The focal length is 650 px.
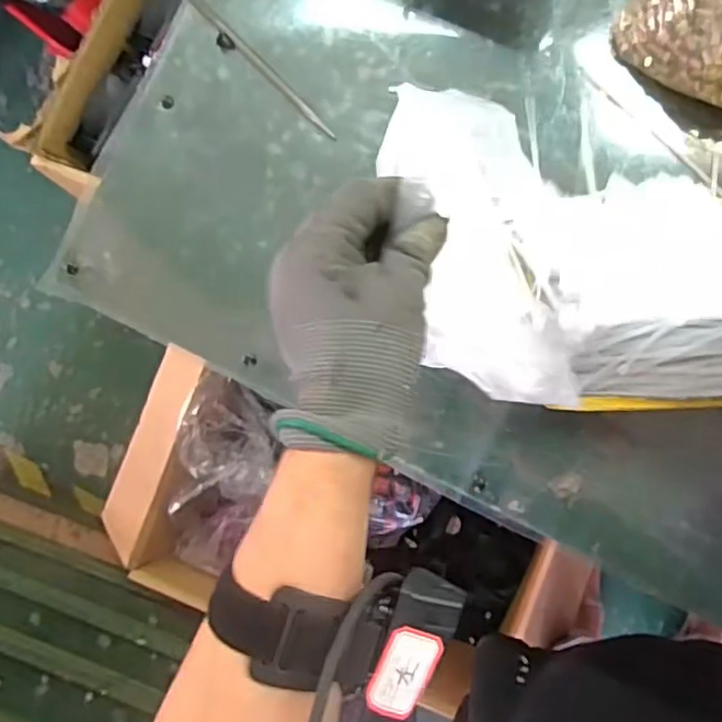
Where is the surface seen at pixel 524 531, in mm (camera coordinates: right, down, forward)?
(121, 122, 463)

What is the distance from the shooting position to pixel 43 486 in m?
1.507

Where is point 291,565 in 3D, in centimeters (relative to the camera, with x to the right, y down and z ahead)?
(-2.5, 8.3, 28.0)

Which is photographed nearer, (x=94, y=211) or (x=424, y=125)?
(x=424, y=125)

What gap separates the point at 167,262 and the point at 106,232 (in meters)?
0.054

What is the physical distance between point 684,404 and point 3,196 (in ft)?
5.295

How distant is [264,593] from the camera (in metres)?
0.280

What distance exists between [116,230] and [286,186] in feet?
0.462

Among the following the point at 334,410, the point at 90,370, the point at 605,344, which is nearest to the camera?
the point at 334,410

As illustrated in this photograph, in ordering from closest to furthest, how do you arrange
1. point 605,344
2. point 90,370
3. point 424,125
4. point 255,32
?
point 424,125
point 605,344
point 255,32
point 90,370

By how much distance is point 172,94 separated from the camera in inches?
21.71

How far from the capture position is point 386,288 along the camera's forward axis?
0.970 ft

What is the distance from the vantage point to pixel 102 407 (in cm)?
147.1

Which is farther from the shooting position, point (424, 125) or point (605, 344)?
point (605, 344)

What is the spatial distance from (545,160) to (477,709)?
0.473 metres

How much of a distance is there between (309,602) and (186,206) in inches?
14.16

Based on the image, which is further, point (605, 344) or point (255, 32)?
point (255, 32)

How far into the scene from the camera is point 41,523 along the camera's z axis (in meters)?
1.330

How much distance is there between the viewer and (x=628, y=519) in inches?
17.34

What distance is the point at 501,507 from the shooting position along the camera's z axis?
467 millimetres

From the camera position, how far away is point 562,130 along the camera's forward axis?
460 millimetres

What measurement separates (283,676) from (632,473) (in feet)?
0.931

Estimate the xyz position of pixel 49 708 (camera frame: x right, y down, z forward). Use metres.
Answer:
(-0.375, 0.434, 0.932)
